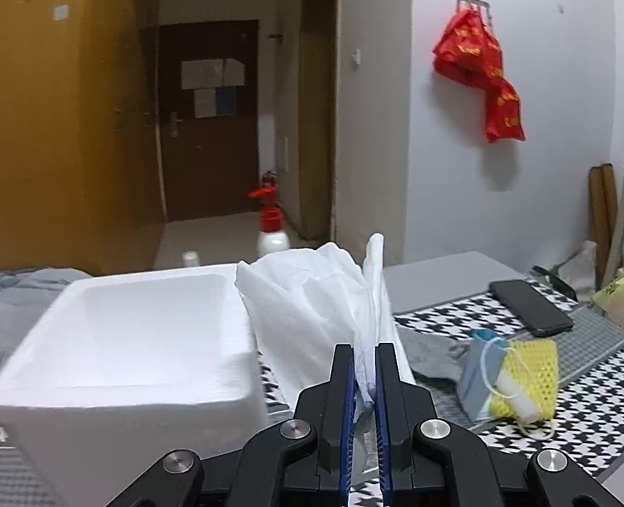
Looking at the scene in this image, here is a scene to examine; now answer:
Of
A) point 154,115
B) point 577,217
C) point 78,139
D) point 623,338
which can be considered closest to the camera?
point 623,338

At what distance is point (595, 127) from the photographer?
1.744m

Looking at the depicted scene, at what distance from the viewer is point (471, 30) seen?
1.248 meters

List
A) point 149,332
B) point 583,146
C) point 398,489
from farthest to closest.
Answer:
point 583,146, point 149,332, point 398,489

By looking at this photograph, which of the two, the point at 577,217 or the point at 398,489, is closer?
the point at 398,489

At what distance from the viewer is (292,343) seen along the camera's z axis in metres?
0.134

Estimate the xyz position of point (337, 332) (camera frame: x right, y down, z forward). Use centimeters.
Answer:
(0.9, 2.8, 13.2)

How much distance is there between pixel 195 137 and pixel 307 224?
1596 millimetres

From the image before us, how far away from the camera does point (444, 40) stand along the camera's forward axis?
1.261 meters

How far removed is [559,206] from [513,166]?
0.504 m

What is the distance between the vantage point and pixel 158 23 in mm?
3104

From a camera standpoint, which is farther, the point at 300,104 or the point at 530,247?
the point at 300,104

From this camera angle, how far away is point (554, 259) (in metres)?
1.964

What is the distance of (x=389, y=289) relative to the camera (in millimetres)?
626

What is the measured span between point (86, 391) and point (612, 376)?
538 mm

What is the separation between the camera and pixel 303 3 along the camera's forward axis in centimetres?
249.4

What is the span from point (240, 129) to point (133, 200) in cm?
186.1

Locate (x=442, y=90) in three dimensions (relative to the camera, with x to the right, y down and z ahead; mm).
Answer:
(523, -685, 1402)

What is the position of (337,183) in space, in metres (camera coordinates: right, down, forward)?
(0.149, -0.425, 2.275)

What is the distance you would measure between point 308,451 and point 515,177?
1.935 meters

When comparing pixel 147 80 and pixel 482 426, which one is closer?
pixel 482 426

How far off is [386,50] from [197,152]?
267.1 cm

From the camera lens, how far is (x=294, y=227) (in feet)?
11.111
